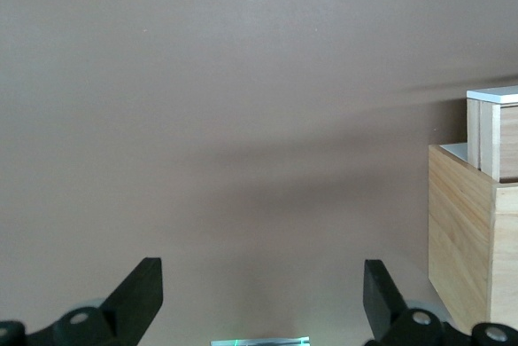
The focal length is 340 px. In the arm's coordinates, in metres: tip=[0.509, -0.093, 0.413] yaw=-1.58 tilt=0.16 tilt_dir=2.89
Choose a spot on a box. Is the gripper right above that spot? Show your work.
Box: pixel (498, 234)
Where the gripper would land: (289, 112)
Gap right in the image ~ 0.242 m
Gap up in the image ~ -0.108 m
Image right, in the arm's axes = (cos(yaw), sin(yaw)) = (cos(-1.58), sin(-1.58)) = (-0.009, -1.000)
Image up, in the arm's axes = (-sin(yaw), cos(yaw)) = (1.000, -0.009)
Move = gap right * image right + gap up * image up = 0.242 * (-0.009, -1.000) + (-0.108) * (1.000, -0.009) = (-0.110, -0.241) m
New position = tip + move = (0.509, -0.093) + (-0.110, -0.241) = (0.399, -0.334) m
Distance to move = sqrt((-0.110)**2 + (-0.241)**2) = 0.265 m
Lined up (within 0.02 m)? 0.265 >= 0.02, so no
